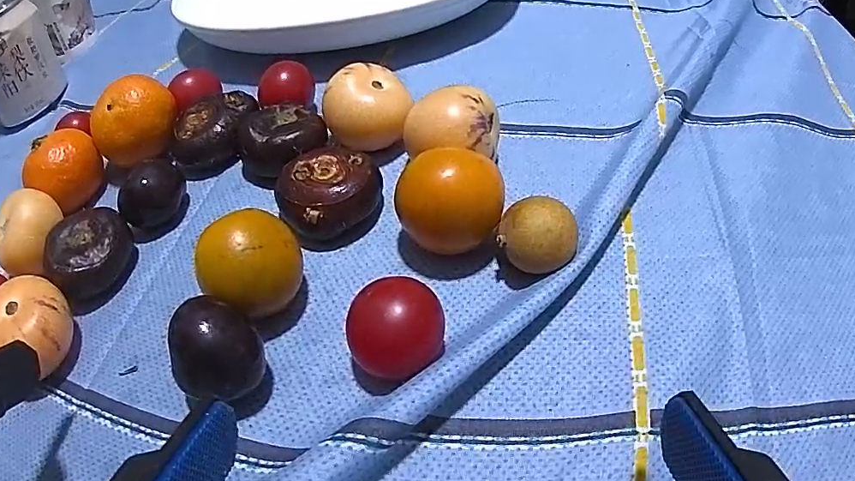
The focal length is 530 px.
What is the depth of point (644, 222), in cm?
19.8
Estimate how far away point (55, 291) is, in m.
0.159
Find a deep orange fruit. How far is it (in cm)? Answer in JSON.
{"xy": [134, 112], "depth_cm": 21.1}
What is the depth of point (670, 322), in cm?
16.6
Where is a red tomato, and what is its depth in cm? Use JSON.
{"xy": [396, 321], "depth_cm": 14.6}
